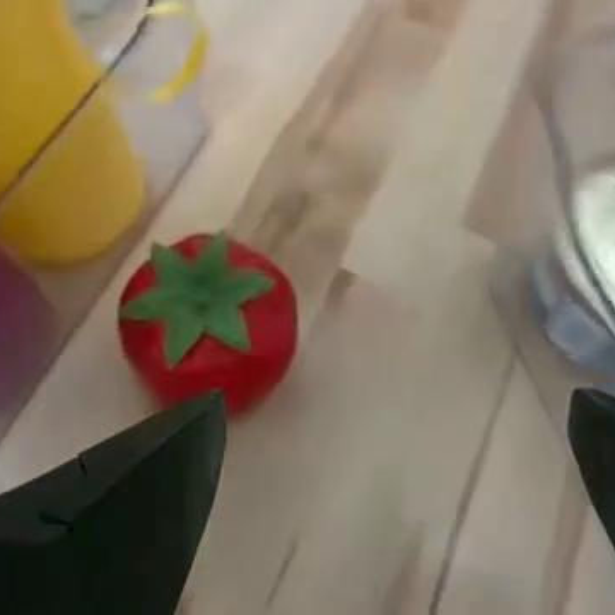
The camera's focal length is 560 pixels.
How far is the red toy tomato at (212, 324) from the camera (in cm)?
18.1
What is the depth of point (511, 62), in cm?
31.3
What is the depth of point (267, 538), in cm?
20.5
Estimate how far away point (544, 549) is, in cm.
20.6
